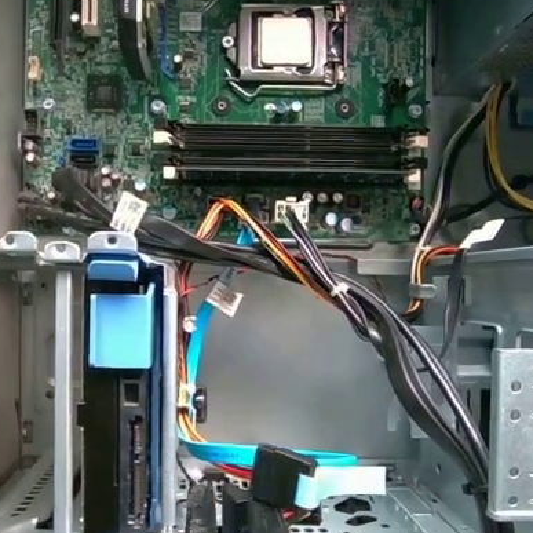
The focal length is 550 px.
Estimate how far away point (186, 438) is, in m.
0.25
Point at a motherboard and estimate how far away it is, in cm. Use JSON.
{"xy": [259, 81], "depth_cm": 32.9}
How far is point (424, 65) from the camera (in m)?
0.33
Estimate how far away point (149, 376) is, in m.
0.20
